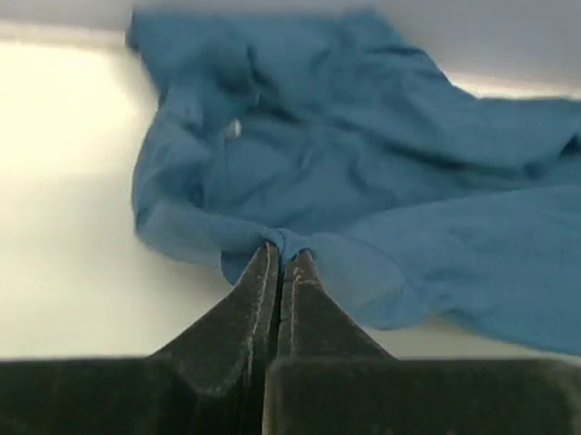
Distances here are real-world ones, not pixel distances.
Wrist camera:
spatial distance point (x=258, y=191) to point (x=16, y=12): 26.9 centimetres
measured depth of point (x=258, y=191): 41.8 centimetres
point (x=16, y=12) depth (from camera): 47.6 centimetres
point (x=467, y=240) camera range: 41.1 centimetres
